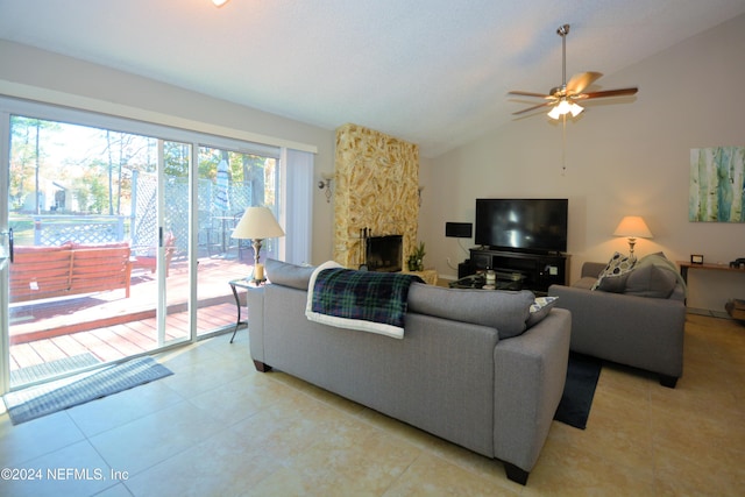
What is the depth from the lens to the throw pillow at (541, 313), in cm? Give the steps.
Opposite edges: (549, 296), (527, 328)
True span across the view ≈ 21.7 cm
Apparent span = √((549 - 527)² + (328 - 296)²) = 39 px
Focal length ≈ 350 px
Distance = focal length × true span / apparent span = 350 × 21.7 / 39 = 194.7 cm
